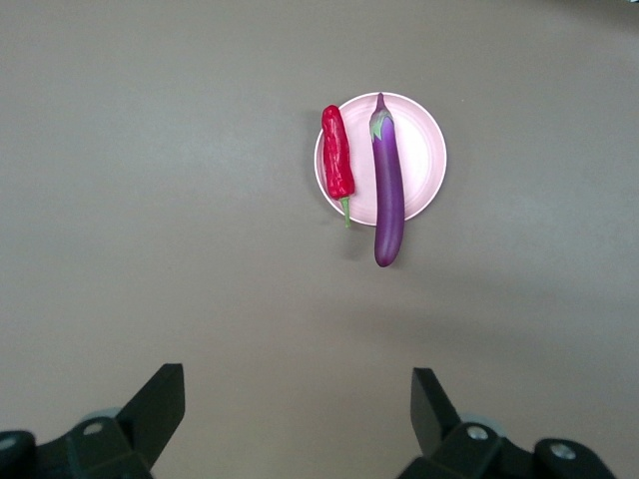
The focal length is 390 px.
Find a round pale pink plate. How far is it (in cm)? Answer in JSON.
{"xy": [420, 139], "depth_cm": 59.2}
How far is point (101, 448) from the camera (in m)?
0.10
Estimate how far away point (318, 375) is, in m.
0.64
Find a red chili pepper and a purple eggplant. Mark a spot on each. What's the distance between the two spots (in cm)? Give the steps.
Red chili pepper: pixel (340, 184), depth ≈ 56.6 cm
Purple eggplant: pixel (389, 234), depth ≈ 55.1 cm
Gap in the image plane ≈ 10.0 cm
Depth gap = 56.6 - 55.1 = 1.5 cm
Straight-line distance = √(gap in the image plane² + depth gap²) = √(10.0² + 1.5²) = 10.1 cm
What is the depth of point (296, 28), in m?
0.59
